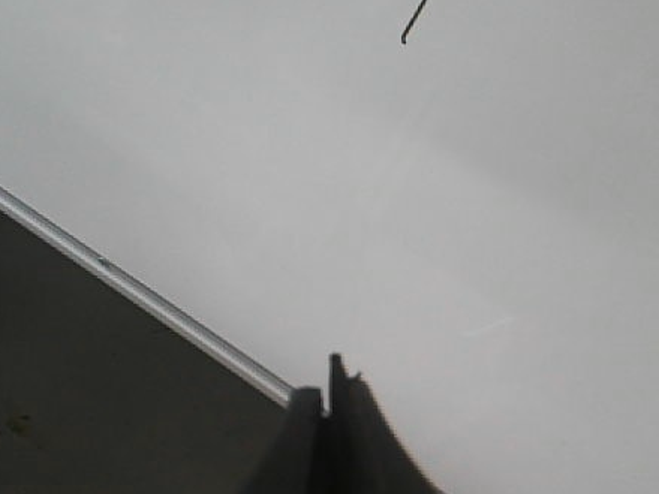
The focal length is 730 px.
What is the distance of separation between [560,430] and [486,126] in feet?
0.522

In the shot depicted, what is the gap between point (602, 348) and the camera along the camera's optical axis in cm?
34.8

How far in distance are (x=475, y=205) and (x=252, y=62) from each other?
0.465ft

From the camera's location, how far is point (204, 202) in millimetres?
439

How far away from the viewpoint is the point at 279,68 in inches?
15.09

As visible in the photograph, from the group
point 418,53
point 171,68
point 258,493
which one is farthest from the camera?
point 171,68

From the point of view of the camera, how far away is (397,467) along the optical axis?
0.087m

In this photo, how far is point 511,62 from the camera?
32.2 cm

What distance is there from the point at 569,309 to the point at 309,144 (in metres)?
0.155

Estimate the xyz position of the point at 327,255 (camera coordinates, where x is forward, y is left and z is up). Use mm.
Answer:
(406, 1, -5)

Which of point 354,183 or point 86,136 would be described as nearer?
point 354,183

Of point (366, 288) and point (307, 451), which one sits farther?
point (366, 288)

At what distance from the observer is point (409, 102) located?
352mm

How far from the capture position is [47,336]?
3.274 ft

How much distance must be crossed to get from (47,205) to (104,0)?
0.150 meters

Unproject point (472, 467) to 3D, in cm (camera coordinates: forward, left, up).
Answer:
(41.2, -8.0, -12.3)

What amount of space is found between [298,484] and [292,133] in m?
0.320

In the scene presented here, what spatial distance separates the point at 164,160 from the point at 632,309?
0.274 m

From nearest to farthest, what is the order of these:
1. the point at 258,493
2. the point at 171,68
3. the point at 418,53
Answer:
the point at 258,493
the point at 418,53
the point at 171,68

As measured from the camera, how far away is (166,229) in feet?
1.512

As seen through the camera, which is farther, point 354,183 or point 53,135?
point 53,135

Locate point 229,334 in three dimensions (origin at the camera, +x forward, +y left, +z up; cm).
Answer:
(46.5, 6.3, -5.6)

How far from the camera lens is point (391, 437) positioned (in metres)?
0.094
